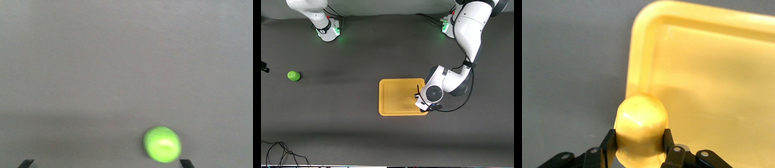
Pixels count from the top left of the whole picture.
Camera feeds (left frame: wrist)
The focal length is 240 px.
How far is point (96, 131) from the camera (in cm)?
56.5
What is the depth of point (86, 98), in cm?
55.3
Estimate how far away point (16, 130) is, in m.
0.566
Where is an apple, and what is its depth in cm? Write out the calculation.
Pixel: (162, 143)
Endpoints: (143, 144), (181, 144)
Apparent size = 181 - 143 = 38 px
Actual size ≈ 8.0 cm
Distance from the camera = focal length × actual size / apparent size = 240 × 8.0 / 38 = 50.5 cm
